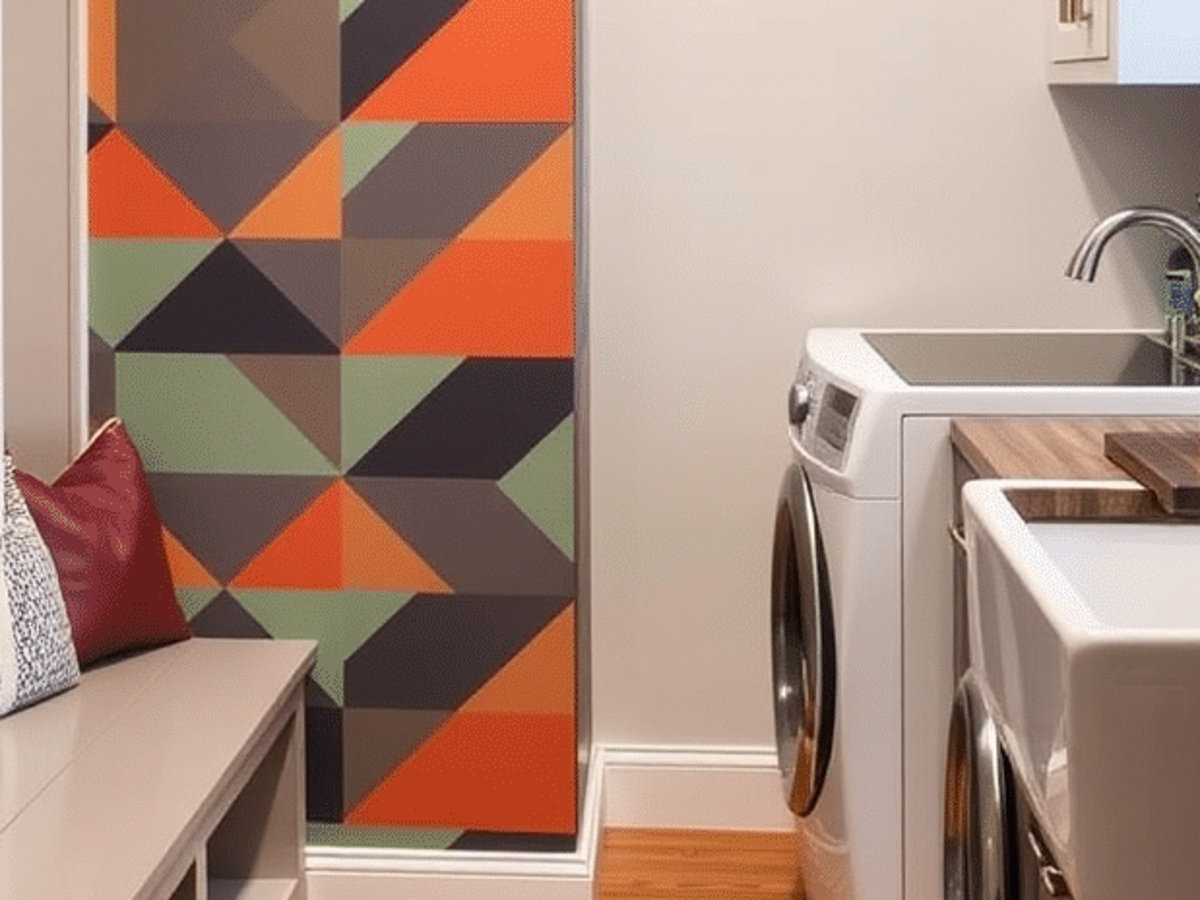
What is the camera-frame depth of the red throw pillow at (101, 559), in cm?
336.3
